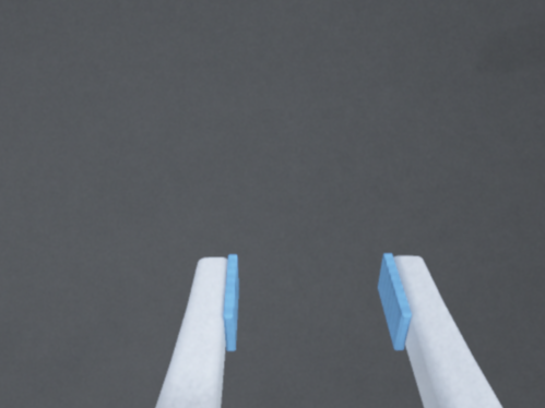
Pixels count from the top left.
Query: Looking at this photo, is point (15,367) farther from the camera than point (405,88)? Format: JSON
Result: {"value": true}
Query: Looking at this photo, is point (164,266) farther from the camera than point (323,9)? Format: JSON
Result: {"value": true}
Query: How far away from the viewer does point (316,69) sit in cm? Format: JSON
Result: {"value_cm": 14.5}
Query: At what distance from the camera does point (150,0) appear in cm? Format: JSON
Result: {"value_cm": 13.5}
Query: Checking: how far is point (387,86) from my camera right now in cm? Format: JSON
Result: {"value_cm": 14.8}
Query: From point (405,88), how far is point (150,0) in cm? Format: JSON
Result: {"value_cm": 7.6}
